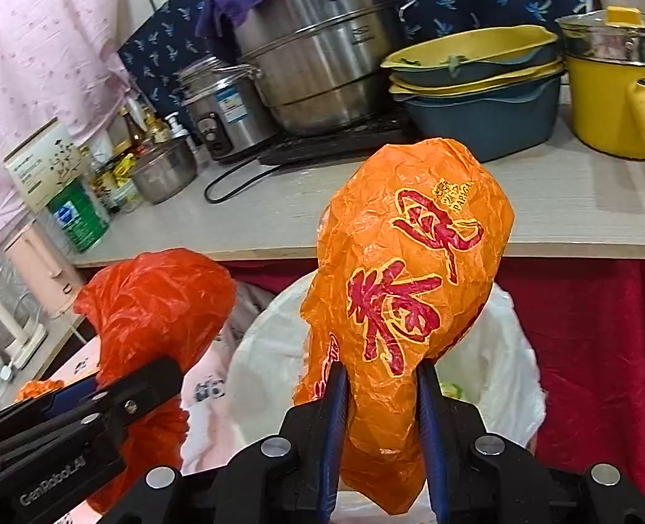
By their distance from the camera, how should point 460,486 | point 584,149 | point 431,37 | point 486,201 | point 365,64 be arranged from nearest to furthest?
point 460,486
point 486,201
point 584,149
point 365,64
point 431,37

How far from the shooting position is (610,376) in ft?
1.315

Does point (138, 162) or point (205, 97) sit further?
point (138, 162)

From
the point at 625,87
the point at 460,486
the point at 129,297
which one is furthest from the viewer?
the point at 625,87

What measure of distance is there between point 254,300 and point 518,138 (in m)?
0.474

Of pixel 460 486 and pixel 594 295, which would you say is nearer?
pixel 460 486

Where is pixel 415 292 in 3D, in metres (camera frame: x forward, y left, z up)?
(0.112, -0.028, -0.009)

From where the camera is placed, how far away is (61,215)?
34.64 inches

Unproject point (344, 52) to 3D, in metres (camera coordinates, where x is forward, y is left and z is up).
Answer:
(0.504, -0.022, 0.308)

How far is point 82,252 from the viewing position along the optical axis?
3.136 ft

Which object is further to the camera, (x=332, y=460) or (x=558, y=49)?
(x=558, y=49)

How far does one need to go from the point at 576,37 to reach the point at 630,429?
55.1 centimetres

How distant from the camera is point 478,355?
330 mm

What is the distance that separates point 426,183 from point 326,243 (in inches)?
1.69

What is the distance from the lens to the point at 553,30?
1.620 ft

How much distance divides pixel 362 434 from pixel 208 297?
9.3 centimetres

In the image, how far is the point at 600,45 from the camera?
0.912 feet

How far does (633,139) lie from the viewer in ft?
0.999

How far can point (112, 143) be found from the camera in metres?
1.225

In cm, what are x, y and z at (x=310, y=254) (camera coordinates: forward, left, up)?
(43.9, 1.4, 0.8)

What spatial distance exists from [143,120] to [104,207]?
1.143 feet

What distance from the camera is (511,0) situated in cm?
51.7

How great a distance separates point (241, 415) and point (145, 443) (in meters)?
0.169
